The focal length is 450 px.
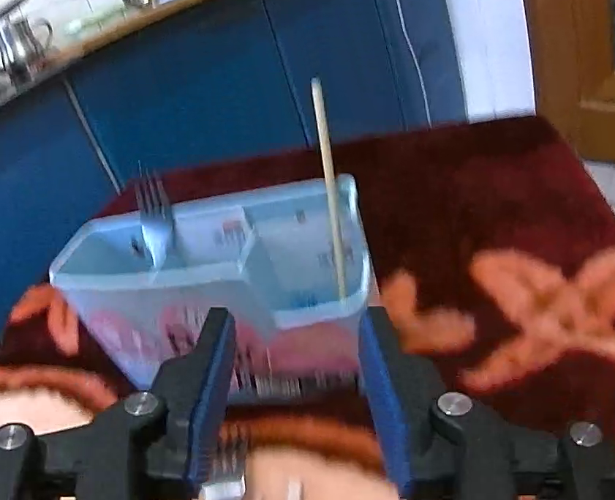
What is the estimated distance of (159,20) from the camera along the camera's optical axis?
72.6 cm

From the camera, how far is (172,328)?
240 millimetres

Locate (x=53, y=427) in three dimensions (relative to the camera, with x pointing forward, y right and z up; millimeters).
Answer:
(284, -191, -140)

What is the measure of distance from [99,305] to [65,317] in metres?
0.190

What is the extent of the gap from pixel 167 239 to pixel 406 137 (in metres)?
0.308

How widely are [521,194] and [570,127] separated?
45.66 inches

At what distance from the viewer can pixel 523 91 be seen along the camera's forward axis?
1361 millimetres

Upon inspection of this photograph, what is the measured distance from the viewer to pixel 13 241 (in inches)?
26.94

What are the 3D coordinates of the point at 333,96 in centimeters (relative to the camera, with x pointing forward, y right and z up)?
(110.2, 6.9, 39.0)

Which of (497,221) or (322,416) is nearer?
(322,416)

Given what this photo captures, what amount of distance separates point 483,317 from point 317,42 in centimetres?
92.2

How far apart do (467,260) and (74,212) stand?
707 millimetres

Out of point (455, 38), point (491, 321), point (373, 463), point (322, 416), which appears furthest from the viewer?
point (455, 38)

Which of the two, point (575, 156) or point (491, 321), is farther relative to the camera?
point (575, 156)

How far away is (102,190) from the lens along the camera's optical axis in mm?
776

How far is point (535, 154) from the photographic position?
38.5cm

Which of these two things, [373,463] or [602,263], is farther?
[602,263]

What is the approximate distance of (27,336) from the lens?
38.4cm

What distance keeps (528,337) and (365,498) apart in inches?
5.64

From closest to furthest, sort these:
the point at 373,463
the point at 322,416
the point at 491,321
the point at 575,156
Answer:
the point at 373,463
the point at 322,416
the point at 491,321
the point at 575,156

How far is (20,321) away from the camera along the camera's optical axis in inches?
15.80

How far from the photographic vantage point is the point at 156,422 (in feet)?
0.243

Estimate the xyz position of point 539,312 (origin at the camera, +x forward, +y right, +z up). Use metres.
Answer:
(0.264, 0.151, -0.044)
